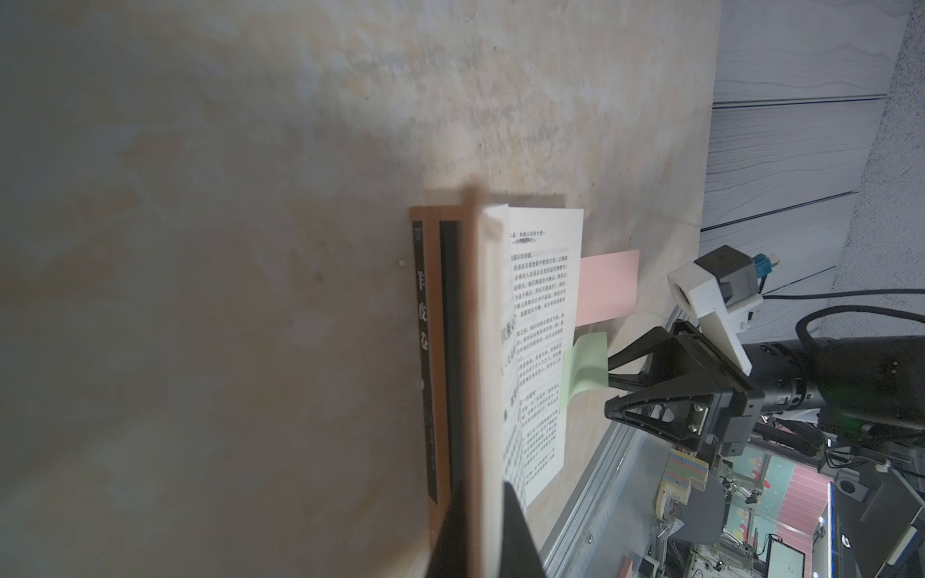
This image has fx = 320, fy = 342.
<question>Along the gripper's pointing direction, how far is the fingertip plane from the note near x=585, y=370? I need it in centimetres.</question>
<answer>15.7 centimeters</answer>
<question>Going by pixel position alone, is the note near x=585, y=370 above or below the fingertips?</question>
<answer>above</answer>
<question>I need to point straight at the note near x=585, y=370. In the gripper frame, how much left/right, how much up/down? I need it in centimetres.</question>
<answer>right 10.1 centimeters / down 8.7 centimeters</answer>
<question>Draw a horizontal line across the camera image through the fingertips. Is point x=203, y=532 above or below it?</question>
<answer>below</answer>
